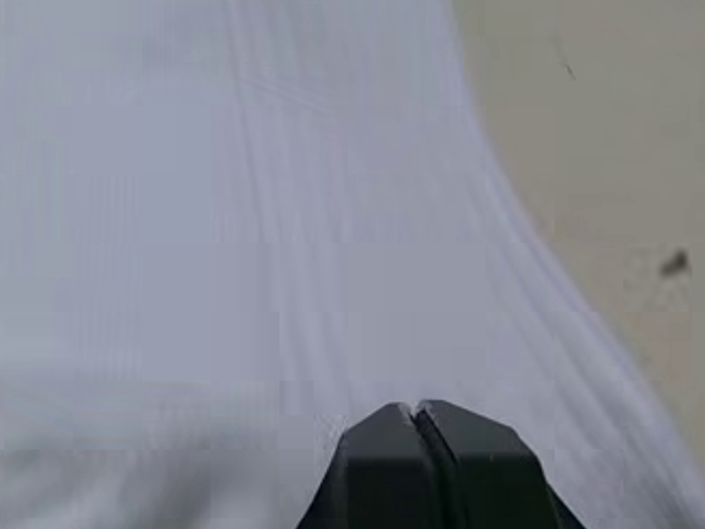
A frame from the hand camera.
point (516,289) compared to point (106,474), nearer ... point (106,474)
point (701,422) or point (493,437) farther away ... point (701,422)
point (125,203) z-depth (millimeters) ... 120
